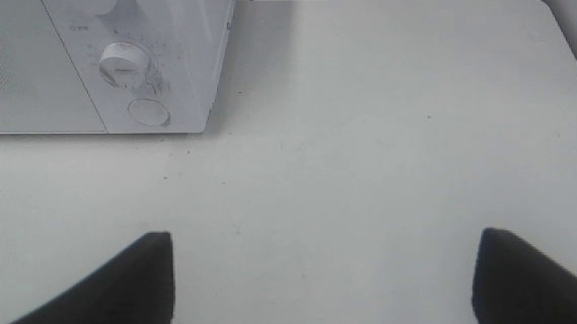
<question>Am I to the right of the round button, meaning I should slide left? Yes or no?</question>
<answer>yes</answer>
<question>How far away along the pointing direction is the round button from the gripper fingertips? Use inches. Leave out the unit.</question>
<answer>13.5</answer>
